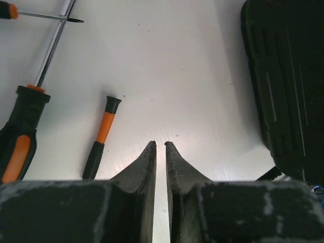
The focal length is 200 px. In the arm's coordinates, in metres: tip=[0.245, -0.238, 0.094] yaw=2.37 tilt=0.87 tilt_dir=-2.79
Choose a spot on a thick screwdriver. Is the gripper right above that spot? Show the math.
Thick screwdriver: pixel (22, 136)
Going straight down, the gripper lands at: (127, 131)
Error right in the image ~ -0.094 m
Error up in the image ~ 0.006 m (as if seen from straight overhead; perspective puts the point's pixel below the landing spot)
Image right, in the arm's axes = (cos(yaw), sin(yaw)) = (cos(2.37), sin(2.37)) = (-0.717, 0.697)
Image up, in the arm's axes = (-sin(yaw), cos(yaw)) = (-0.697, -0.717)
Move = error right * image right + error up * image up = -0.094 * (-0.717, 0.697) + 0.006 * (-0.697, -0.717) = (0.063, -0.070) m
New position = tip + move = (0.245, -0.238) + (0.063, -0.070) = (0.308, -0.308) m
Distance to move = sqrt(0.063**2 + (-0.070)**2) = 0.094 m
Lined up (within 0.02 m)? 0.094 >= 0.02, so no
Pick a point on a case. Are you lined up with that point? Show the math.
Case: pixel (288, 91)
Going straight down, the gripper lands at: (127, 131)
Error right in the image ~ 0.260 m
Error up in the image ~ 0.047 m
Image right, in the arm's axes = (cos(yaw), sin(yaw)) = (cos(2.37), sin(2.37)) = (-0.717, 0.697)
Image up, in the arm's axes = (-sin(yaw), cos(yaw)) = (-0.697, -0.717)
Move = error right * image right + error up * image up = 0.260 * (-0.717, 0.697) + 0.047 * (-0.697, -0.717) = (-0.219, 0.148) m
New position = tip + move = (0.245, -0.238) + (-0.219, 0.148) = (0.026, -0.090) m
Distance to move = sqrt((-0.219)**2 + 0.148**2) = 0.264 m
Lined up (within 0.02 m)? 0.264 >= 0.02, so no
